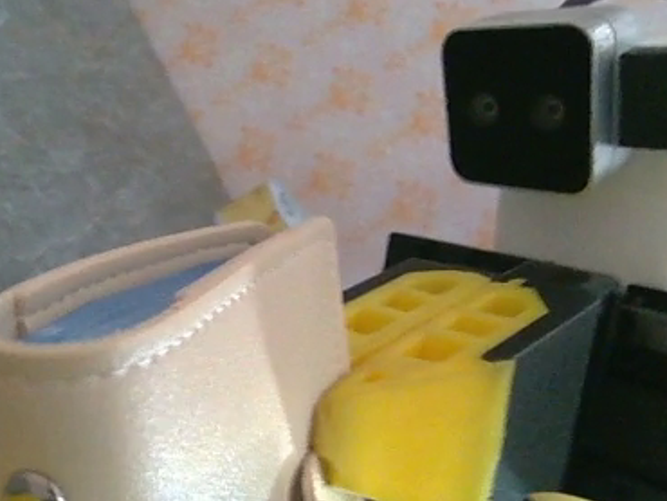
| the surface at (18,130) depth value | 0.429 m |
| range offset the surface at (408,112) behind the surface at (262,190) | 0.101 m |
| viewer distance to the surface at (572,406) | 0.157 m |
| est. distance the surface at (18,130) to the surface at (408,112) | 0.431 m |
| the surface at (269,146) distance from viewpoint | 0.790 m |
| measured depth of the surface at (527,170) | 0.184 m |
